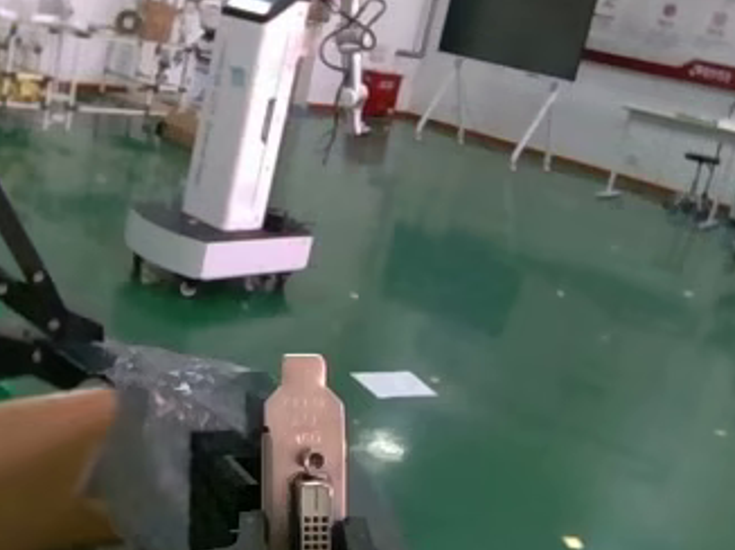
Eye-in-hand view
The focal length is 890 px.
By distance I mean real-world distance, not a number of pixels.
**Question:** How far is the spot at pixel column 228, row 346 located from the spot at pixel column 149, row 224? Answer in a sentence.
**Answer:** That's roughly 0.61 m.

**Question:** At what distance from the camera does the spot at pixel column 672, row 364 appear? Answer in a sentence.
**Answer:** I'd estimate 3.93 m.

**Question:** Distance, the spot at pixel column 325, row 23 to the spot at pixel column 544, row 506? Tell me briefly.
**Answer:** Estimated: 1.93 m.

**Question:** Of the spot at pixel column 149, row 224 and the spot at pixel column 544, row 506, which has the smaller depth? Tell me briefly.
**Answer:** Should be the spot at pixel column 544, row 506.

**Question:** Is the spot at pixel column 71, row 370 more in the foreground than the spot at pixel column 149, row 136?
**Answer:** Yes

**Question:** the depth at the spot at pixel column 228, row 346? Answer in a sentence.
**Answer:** The spot at pixel column 228, row 346 sits about 3.06 m away.

